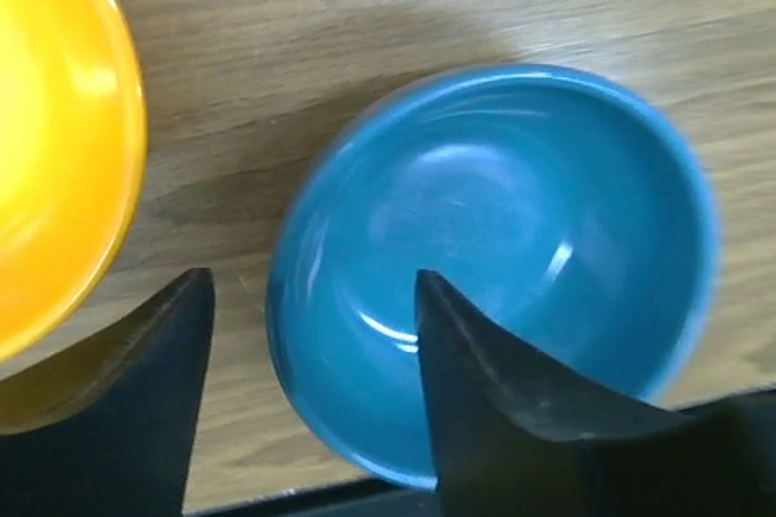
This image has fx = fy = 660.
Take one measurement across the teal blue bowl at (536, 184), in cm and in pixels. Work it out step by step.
Physical size ~ 11.5 cm
Edges: (270, 348), (701, 173)
Size in pixels = sqrt((701 - 270)**2 + (348 - 173)**2) = 465 px
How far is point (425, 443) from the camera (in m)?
0.19
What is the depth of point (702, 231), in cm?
16.9
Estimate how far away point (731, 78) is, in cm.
20.0
